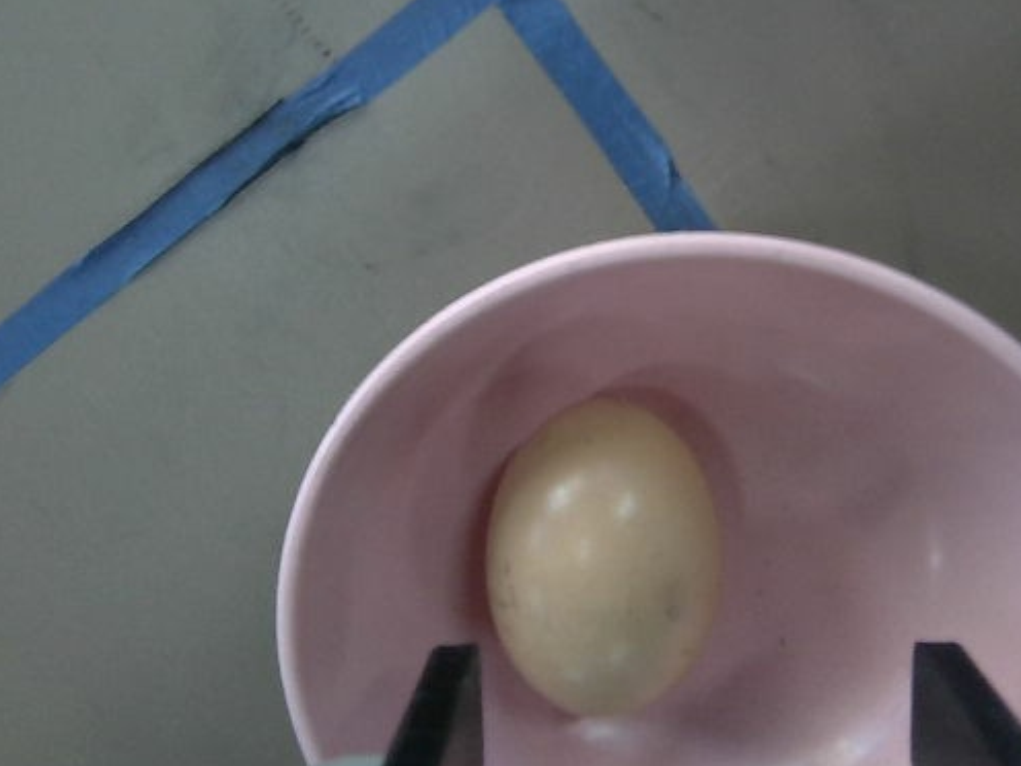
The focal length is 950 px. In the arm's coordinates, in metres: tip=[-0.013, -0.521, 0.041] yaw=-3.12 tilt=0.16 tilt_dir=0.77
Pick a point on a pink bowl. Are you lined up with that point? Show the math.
Pink bowl: at (917, 486)
Spot straight below the gripper: (694, 658)
Error right in the image ~ 0.040 m
Error up in the image ~ 0.028 m
Image right, in the arm's axes = (cos(yaw), sin(yaw)) = (cos(-3.12), sin(-3.12)) = (-1.000, -0.022)
Image up, in the arm's axes = (-sin(yaw), cos(yaw)) = (0.022, -1.000)
Move = error right * image right + error up * image up = 0.040 * (-1.000, -0.022) + 0.028 * (0.022, -1.000) = (-0.039, -0.029) m
Goal = tip + move = (-0.013, -0.521) + (-0.039, -0.029) = (-0.052, -0.550) m
Length of the move = sqrt((-0.039)**2 + (-0.029)**2) = 0.049 m
Lined up (within 0.02 m)? 0.049 >= 0.02, so no
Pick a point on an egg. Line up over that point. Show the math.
Egg: at (602, 546)
Spot straight below the gripper: (694, 658)
Error right in the image ~ -0.017 m
Error up in the image ~ 0.021 m
Image right, in the arm's axes = (cos(yaw), sin(yaw)) = (cos(-3.12), sin(-3.12)) = (-1.000, -0.022)
Image up, in the arm's axes = (-sin(yaw), cos(yaw)) = (0.022, -1.000)
Move = error right * image right + error up * image up = -0.017 * (-1.000, -0.022) + 0.021 * (0.022, -1.000) = (0.017, -0.021) m
Goal = tip + move = (-0.013, -0.521) + (0.017, -0.021) = (0.004, -0.542) m
Length of the move = sqrt(0.017**2 + (-0.021)**2) = 0.027 m
Lined up before moving (within 0.02 m)? 0.027 >= 0.02, so no
